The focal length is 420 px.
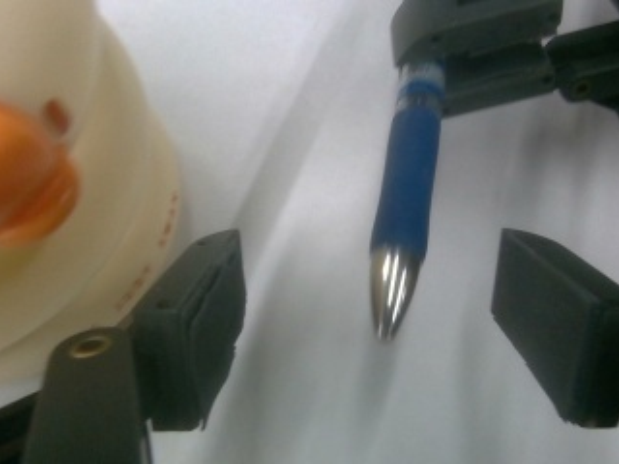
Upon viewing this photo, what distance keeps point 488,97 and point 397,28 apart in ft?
0.10

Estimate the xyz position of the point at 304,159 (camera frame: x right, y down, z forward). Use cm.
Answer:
(-0.2, -2.7, 15.8)

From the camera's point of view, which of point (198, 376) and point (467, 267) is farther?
point (467, 267)

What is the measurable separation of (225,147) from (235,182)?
0.048ft

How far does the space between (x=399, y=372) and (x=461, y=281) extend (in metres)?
0.04

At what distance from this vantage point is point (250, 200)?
150 mm

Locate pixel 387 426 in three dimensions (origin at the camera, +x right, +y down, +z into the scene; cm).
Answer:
(2.5, 6.1, 13.0)

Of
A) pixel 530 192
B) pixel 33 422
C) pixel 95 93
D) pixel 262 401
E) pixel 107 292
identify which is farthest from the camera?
pixel 530 192

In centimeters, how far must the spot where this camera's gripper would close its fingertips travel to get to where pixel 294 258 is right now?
3.8

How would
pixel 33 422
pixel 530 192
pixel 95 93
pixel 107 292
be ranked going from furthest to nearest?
pixel 530 192 > pixel 107 292 > pixel 95 93 > pixel 33 422

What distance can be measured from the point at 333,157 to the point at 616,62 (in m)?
0.09

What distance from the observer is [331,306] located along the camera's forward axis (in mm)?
141

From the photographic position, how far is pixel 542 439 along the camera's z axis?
0.433 ft

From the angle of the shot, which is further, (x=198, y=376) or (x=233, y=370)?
(x=233, y=370)

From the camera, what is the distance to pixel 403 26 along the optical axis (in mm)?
107

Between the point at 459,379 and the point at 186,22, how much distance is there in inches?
6.74

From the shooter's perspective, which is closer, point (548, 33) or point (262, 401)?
point (548, 33)

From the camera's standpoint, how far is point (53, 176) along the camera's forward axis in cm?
6.2

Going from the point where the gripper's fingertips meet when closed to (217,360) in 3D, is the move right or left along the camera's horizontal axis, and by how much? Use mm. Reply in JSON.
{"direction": "left", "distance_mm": 32}

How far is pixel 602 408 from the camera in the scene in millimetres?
66

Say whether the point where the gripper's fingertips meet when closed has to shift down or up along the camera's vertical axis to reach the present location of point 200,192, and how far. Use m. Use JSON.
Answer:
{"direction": "up", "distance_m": 0.022}

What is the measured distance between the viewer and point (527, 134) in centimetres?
17.0

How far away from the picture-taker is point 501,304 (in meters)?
0.09

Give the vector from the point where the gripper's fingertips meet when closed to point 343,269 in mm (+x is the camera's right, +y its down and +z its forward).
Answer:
(-3, 5, 32)

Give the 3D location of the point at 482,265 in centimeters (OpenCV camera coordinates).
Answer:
(6.3, 1.2, 15.0)

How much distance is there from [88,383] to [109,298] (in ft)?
0.19

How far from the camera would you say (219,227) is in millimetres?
146
